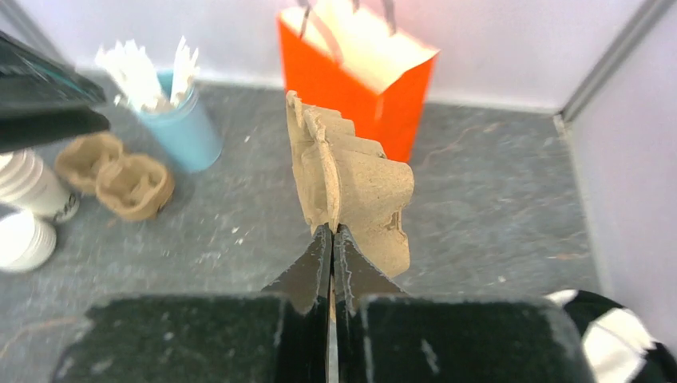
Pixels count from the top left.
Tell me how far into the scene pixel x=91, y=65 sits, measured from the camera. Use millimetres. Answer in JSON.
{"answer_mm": 845}
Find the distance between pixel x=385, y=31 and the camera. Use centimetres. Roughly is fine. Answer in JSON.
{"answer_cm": 45}
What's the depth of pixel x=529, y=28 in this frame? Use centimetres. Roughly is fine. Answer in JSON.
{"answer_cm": 61}
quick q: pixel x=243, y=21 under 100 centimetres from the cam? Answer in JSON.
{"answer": true}
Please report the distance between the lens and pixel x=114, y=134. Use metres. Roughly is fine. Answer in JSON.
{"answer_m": 0.73}
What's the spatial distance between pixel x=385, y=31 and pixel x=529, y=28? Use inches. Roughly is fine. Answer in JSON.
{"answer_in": 13}
